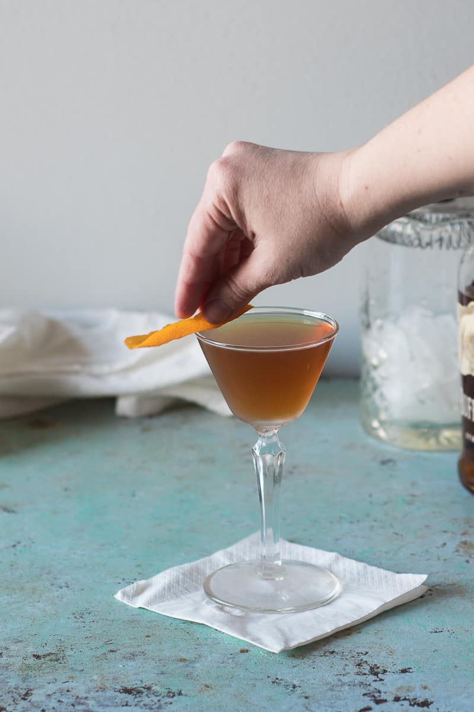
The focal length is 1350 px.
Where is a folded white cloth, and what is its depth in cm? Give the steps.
Position in the image: (275, 627)
Edge pixels: (115, 597), (425, 588)
Size in pixels = sqrt((425 - 115)**2 + (597 - 588)**2) = 310 px
True size ~ 16.6 cm
Depth = focal length * true size / size in pixels = 1350 * 16.6 / 310 = 72.3 cm
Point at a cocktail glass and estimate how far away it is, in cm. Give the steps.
Position in the image: (269, 401)
Edge pixels: (269, 307), (271, 612)
Size in pixels = sqrt((271 - 269)**2 + (612 - 307)**2) = 305 px
True size ~ 16.3 cm
Depth = focal length * true size / size in pixels = 1350 * 16.3 / 305 = 72.1 cm
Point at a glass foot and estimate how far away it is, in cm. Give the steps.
Position in the image: (272, 587)
Edge pixels: (203, 584), (342, 587)
Size in pixels = sqrt((342 - 203)**2 + (587 - 584)**2) = 139 px
True size ~ 7.5 cm
Depth = focal length * true size / size in pixels = 1350 * 7.5 / 139 = 72.8 cm
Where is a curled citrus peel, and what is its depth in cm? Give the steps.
Position in the image: (177, 331)
Edge pixels: (127, 345), (250, 308)
Size in pixels = sqrt((250 - 127)**2 + (345 - 308)**2) = 128 px
True size ~ 6.9 cm
Depth = focal length * true size / size in pixels = 1350 * 6.9 / 128 = 72.8 cm
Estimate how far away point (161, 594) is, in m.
0.730
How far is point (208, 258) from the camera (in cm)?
72.1
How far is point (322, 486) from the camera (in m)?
0.885
